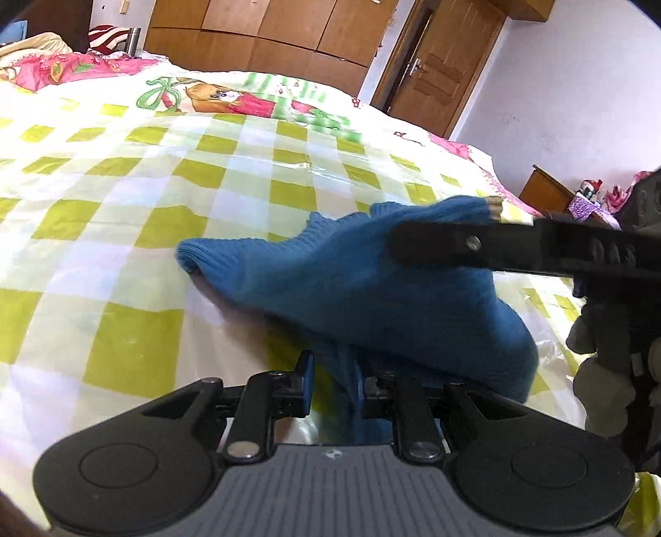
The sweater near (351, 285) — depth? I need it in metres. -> 0.14 m
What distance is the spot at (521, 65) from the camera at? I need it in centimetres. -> 180 cm
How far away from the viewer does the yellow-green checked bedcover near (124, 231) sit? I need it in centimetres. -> 20 cm
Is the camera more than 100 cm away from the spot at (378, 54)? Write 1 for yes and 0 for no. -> 1
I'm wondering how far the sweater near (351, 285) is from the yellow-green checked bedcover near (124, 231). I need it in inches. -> 8 in
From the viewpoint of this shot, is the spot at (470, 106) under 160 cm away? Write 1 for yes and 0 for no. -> 0
